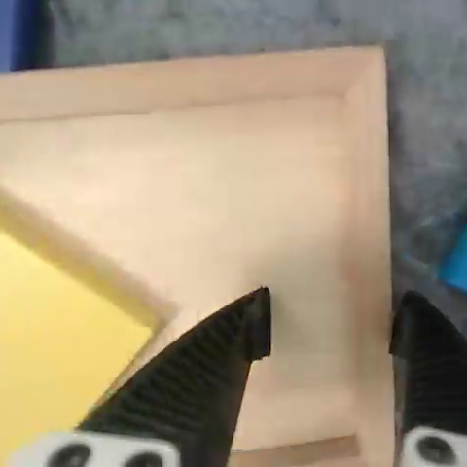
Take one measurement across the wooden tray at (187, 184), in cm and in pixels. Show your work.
Real size ~ 9.2 cm
Opposite edges: (58, 263), (389, 256)
Size in the image = sqrt((389 - 58)**2 + (263 - 256)**2) = 331 px
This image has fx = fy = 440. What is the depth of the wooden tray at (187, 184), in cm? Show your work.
Distance from the camera = focal length * real size / size in the image = 440 * 9.2 / 331 = 12.2 cm
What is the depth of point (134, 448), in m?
0.072
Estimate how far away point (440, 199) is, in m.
0.122
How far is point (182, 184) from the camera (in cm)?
12.3
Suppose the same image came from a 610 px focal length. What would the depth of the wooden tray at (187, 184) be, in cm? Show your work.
Distance from the camera = focal length * real size / size in the image = 610 * 9.2 / 331 = 17.0 cm
